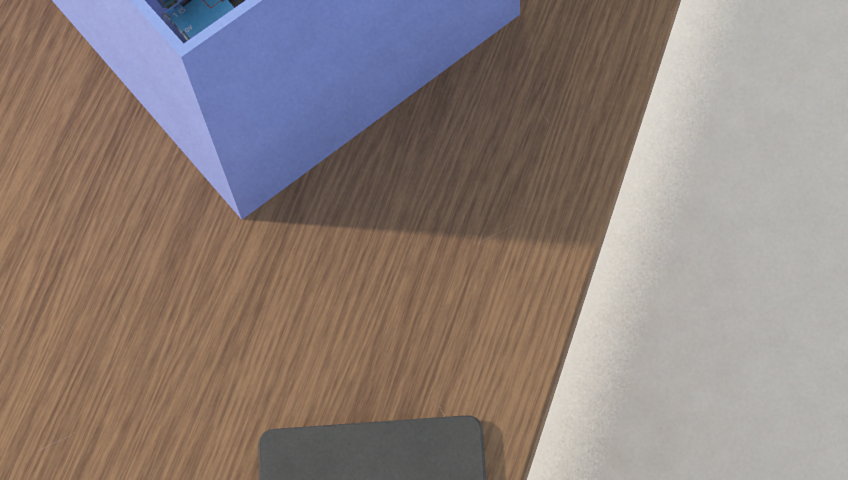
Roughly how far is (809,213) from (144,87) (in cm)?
116.3

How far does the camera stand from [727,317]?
1.983 meters

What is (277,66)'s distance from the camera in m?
1.001

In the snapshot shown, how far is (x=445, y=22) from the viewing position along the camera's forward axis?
1110 mm

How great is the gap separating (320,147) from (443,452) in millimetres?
239

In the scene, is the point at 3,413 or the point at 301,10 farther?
the point at 3,413

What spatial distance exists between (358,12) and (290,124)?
0.096m

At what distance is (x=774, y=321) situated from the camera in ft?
6.486

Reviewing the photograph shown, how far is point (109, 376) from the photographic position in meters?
1.076

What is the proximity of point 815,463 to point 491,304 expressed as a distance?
0.946 metres

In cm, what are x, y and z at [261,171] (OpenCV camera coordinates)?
(-11.2, -4.7, 108.8)

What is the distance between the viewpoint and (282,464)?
40.72 inches

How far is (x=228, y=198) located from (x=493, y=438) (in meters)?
0.253

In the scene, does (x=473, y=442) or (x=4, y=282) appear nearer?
(x=473, y=442)

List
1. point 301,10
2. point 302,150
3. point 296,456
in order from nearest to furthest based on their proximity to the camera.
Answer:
1. point 301,10
2. point 296,456
3. point 302,150

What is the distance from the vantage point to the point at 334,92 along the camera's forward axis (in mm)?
1076

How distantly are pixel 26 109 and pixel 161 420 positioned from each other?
0.887 ft

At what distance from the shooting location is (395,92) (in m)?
1.136

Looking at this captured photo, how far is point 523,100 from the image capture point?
1.148 metres

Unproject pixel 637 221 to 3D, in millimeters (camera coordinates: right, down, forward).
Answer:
(277, -24, 2045)

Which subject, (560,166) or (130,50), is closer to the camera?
(130,50)

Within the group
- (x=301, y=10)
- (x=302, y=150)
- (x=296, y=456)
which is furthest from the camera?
(x=302, y=150)

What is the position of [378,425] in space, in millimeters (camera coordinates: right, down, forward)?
(-30, 122, 1042)
